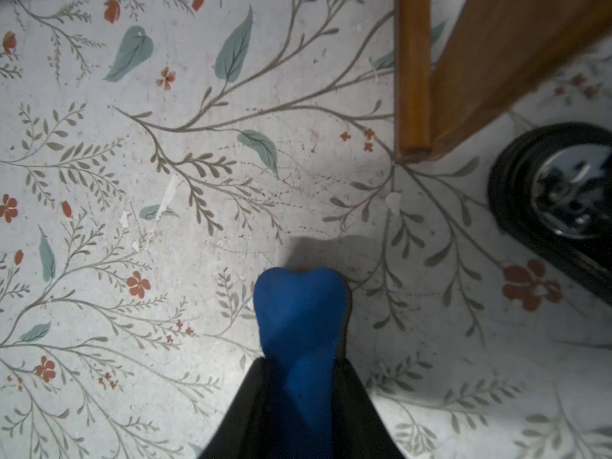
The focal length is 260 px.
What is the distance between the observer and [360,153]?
11.2 cm

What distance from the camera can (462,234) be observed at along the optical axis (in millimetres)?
105

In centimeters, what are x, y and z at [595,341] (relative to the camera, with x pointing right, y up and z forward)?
(10.8, -3.9, 9.7)

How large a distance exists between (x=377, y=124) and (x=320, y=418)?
106 mm

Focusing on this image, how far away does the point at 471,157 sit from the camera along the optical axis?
10.2 cm

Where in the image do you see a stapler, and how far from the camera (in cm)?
(584,222), 8.4 cm

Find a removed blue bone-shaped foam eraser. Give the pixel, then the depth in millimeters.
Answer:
(297, 306), 94 millimeters

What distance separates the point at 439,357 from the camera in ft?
0.36

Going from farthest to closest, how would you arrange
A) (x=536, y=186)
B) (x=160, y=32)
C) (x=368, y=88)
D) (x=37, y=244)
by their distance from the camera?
(x=37, y=244)
(x=160, y=32)
(x=368, y=88)
(x=536, y=186)

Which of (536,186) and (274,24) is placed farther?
(274,24)

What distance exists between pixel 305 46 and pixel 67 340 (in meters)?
0.20

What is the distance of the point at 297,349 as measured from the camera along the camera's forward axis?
92 mm

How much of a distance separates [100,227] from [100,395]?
0.09 meters

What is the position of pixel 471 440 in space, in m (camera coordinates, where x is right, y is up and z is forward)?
(0.069, -0.081, 0.108)

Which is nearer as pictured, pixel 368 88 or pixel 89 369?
pixel 368 88

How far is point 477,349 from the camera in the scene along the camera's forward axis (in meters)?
0.11

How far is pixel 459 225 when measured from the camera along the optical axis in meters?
0.10

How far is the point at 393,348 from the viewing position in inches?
4.42

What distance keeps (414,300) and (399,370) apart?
2.9 cm
